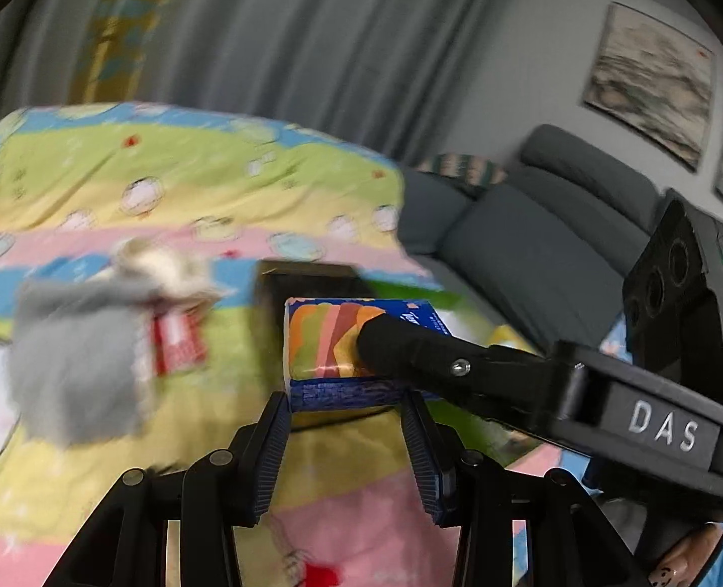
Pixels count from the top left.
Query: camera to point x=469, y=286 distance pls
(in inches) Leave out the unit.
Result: 33.9
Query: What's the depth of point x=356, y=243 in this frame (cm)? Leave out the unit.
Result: 69.6
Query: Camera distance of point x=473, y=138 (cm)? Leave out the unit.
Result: 130.1
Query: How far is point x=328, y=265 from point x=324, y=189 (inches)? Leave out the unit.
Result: 14.4
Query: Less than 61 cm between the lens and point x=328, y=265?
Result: Yes
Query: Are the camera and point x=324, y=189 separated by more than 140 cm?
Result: No
